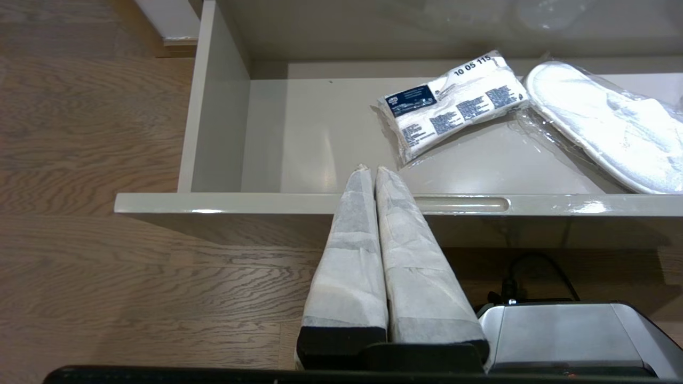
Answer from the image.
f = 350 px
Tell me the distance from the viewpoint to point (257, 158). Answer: 54.2 cm.
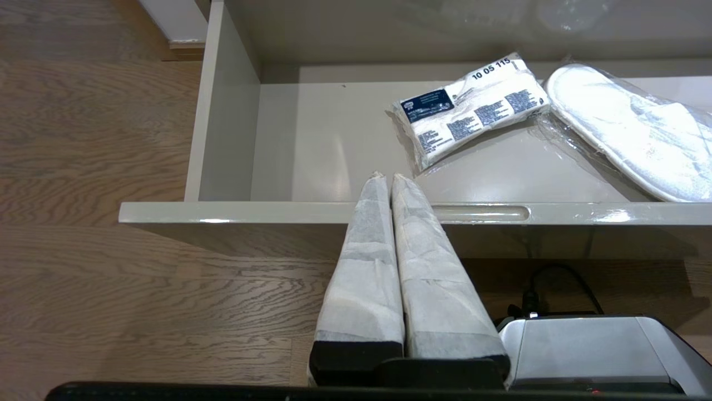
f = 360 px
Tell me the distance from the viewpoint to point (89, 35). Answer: 113.4 cm.
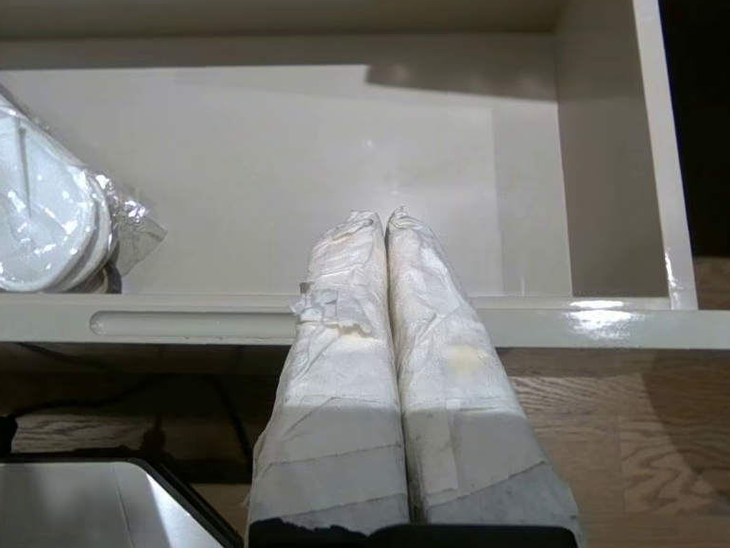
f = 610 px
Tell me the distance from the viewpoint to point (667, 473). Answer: 87.0 cm.
